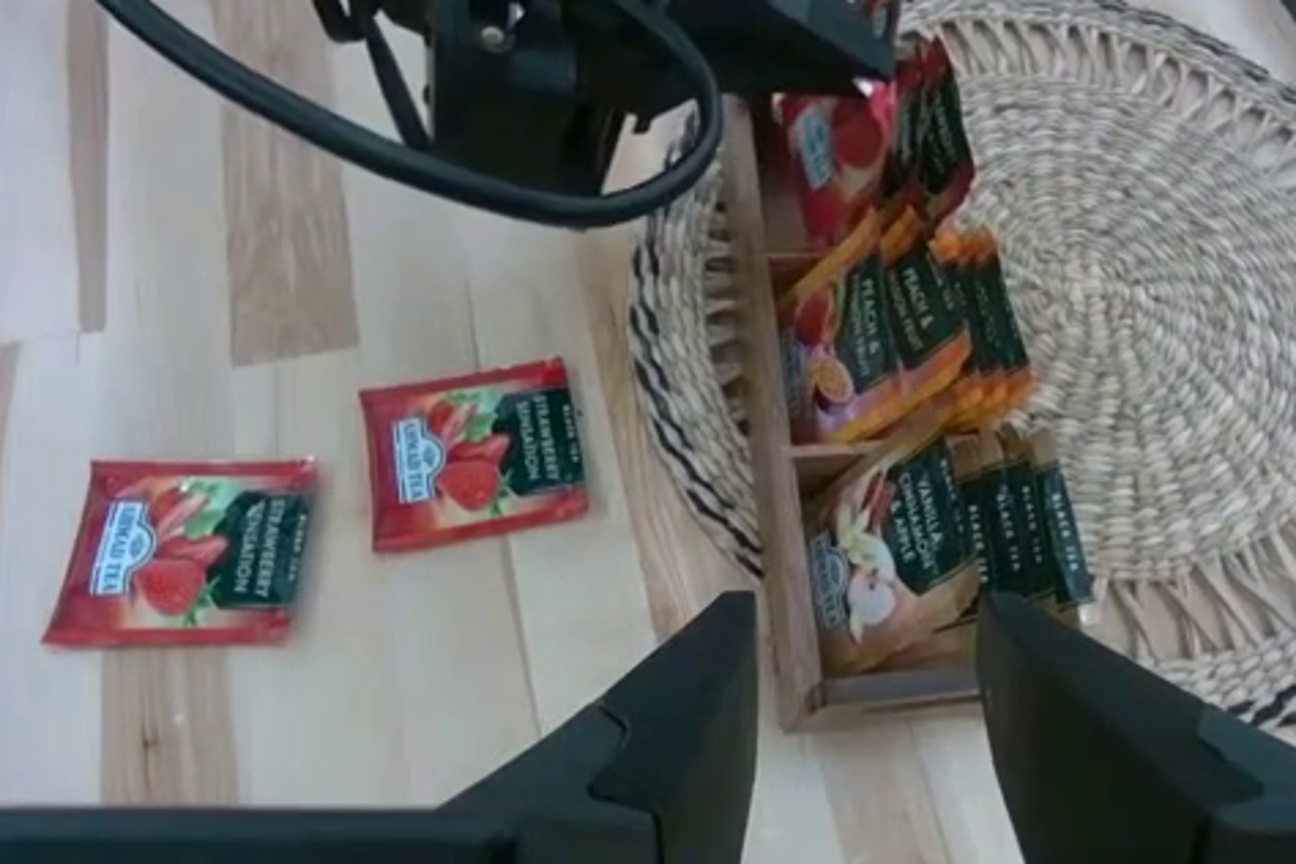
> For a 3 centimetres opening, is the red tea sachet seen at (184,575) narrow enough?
No.
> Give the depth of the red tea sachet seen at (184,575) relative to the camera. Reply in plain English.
I'd say 29.7 centimetres.
